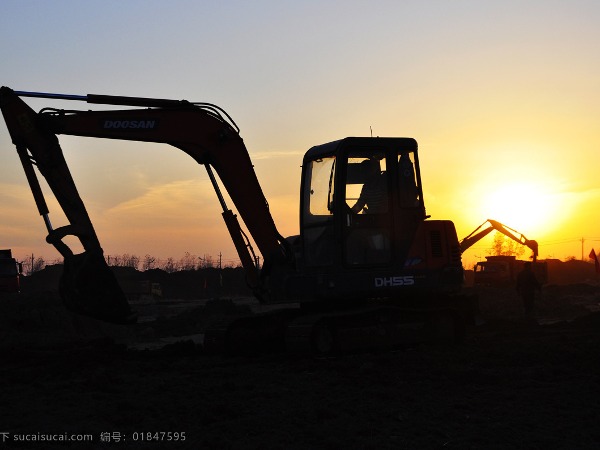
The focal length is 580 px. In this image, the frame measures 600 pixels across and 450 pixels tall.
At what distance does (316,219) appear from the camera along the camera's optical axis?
31.5 ft

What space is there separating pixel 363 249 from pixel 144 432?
5.07 m

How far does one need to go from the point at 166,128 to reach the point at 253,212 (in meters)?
1.95

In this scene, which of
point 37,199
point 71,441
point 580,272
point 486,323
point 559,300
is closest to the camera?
point 71,441

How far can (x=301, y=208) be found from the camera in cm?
985

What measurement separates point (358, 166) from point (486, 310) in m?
13.3

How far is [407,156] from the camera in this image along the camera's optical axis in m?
9.97

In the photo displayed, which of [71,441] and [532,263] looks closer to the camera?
[71,441]

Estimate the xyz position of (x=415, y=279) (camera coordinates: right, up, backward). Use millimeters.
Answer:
(1954, -919, -9933)

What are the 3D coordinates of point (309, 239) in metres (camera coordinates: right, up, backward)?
(0.15, -0.24, -9.70)

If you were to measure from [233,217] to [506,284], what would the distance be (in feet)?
95.7

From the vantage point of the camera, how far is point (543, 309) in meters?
21.0

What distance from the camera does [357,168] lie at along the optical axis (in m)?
9.63

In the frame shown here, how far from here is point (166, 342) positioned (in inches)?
589

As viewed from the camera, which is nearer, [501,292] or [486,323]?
[486,323]

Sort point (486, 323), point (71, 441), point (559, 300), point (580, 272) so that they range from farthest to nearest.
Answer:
point (580, 272) → point (559, 300) → point (486, 323) → point (71, 441)

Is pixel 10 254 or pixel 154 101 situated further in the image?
pixel 10 254

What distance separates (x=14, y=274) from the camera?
1134 inches

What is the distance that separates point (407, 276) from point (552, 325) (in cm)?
621

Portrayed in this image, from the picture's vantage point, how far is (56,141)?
28.9 ft

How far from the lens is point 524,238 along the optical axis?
31097 millimetres

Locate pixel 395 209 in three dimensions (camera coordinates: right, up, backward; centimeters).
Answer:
(160, 25, -974)

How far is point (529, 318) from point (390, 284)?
25.7ft
